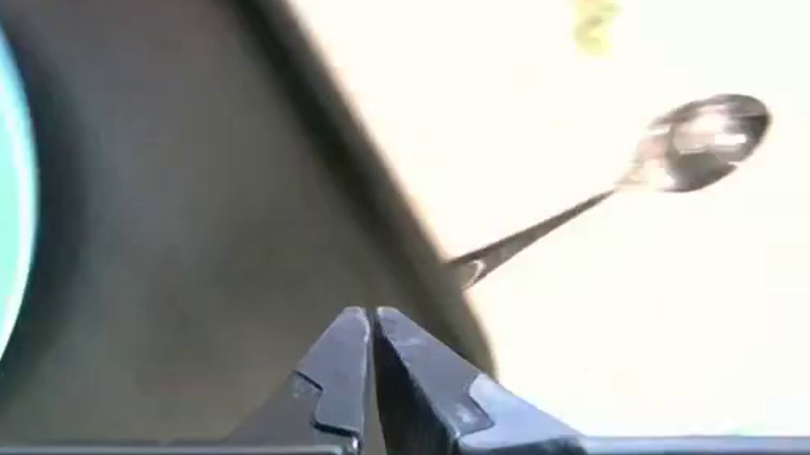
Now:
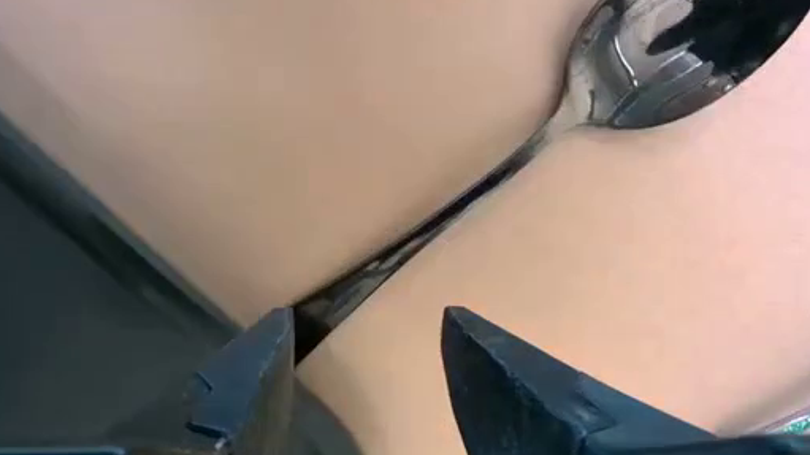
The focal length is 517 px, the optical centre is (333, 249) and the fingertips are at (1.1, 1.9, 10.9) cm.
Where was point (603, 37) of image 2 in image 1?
[667, 139]
